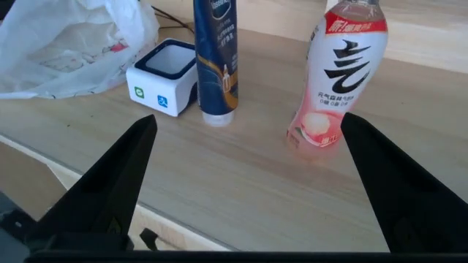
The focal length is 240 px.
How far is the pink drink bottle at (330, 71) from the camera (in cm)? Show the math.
Real size ≈ 5.5 cm
Edge pixels: (307, 66), (369, 81)
Size in the image = √((369 − 307)² + (81 − 66)²) = 64 px
Distance from the camera = focal length × real size ÷ size in the image = 240 × 5.5 ÷ 64 = 20.6 cm
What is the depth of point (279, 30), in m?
0.576
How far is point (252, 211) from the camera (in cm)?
27.0
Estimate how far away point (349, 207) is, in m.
0.271
